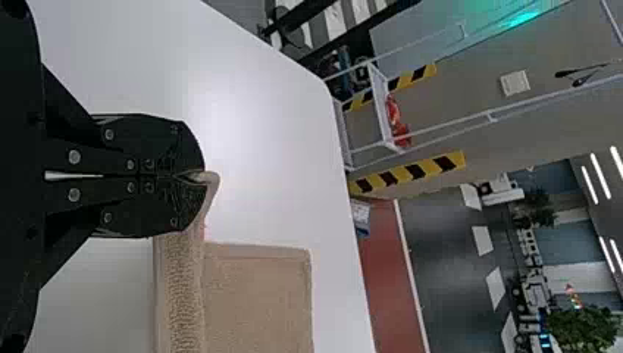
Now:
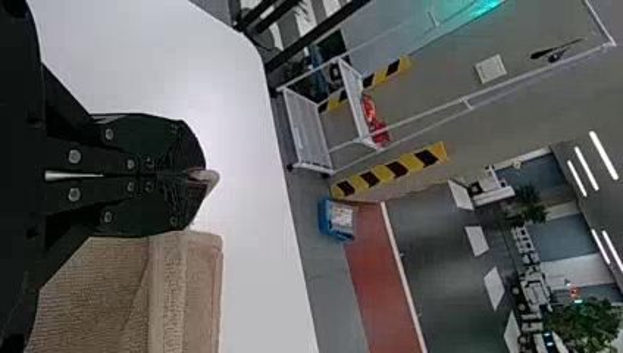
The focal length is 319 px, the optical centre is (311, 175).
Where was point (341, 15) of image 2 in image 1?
[371, 23]
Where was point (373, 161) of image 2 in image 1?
[393, 162]
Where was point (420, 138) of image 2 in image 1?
[441, 145]
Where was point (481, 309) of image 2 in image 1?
[481, 307]
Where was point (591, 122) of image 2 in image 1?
[610, 138]
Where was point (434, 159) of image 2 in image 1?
[451, 165]
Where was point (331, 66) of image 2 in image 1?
[358, 68]
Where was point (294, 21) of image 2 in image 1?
[323, 18]
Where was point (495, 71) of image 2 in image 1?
[519, 85]
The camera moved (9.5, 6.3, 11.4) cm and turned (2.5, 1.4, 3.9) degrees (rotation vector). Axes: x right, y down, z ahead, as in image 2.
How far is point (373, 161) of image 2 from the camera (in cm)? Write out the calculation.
Match in image 1: (393, 162)
Lens distortion: small
Corrected for the turn = (393, 162) rotated by (-2.5, -1.4, -3.9) degrees = (384, 171)
Parallax in x = 384 - 373 = 11 px
Pixels from centre = 384 - 311 = 73 px
Depth = (focal length × move right - pixels from centre × move ahead) / parallax = (319 × 9.5 - 73 × 11.4) / 11 = (3030.5 - 832.2) / 11 = 2198.3 / 11 = 199.8 cm
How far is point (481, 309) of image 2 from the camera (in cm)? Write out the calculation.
Match in image 1: (481, 307)
Lens distortion: small
Corrected for the turn = (481, 307) rotated by (-2.5, -1.4, -3.9) degrees = (483, 310)
Parallax in x = 483 - 481 = 2 px, too small to triangulate
Estimated depth ≈ 466.6 cm
